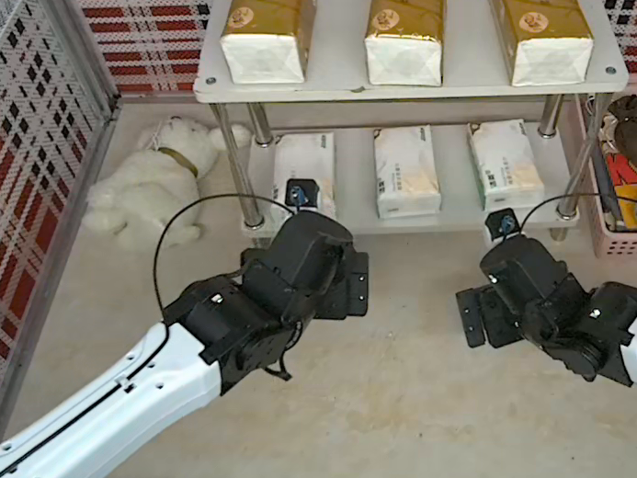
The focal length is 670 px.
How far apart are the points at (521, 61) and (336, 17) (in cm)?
25.3
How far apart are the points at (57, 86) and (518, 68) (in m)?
0.810
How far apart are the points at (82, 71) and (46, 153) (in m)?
0.168
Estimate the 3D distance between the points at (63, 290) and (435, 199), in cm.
57.4
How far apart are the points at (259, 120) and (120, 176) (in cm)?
21.8
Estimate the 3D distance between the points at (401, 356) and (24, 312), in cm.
57.8
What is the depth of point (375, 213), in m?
0.979
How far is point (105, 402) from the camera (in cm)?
47.0
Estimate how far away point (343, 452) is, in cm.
84.4
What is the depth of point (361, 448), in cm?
84.5
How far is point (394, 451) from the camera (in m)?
0.844
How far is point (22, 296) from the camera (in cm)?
103.1
